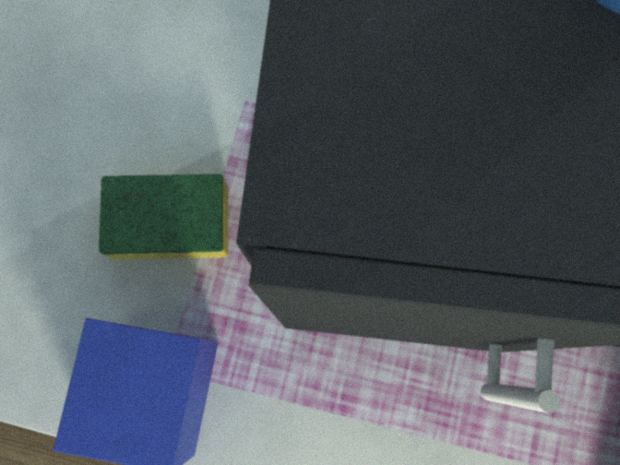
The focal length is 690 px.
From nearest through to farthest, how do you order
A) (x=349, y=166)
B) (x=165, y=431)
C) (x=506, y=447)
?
1. (x=349, y=166)
2. (x=165, y=431)
3. (x=506, y=447)

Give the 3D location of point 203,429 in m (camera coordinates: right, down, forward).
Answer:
(-0.082, 0.151, 0.537)

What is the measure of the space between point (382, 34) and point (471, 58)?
3.6cm

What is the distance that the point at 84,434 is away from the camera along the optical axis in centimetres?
45.2

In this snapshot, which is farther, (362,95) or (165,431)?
(165,431)

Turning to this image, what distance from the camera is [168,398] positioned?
17.95 inches

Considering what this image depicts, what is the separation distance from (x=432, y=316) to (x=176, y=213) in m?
0.29

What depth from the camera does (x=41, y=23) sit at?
600 millimetres

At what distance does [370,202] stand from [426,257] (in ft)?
0.09

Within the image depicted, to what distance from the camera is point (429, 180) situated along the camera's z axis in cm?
25.5

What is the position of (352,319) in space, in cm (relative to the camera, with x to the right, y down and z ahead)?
(2.2, 4.5, 36.2)

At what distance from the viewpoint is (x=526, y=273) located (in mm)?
248

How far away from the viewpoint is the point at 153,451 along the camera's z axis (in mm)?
450

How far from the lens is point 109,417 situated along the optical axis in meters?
0.45

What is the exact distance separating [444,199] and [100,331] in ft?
0.96

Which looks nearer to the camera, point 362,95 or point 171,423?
point 362,95

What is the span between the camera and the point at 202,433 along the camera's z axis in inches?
21.11
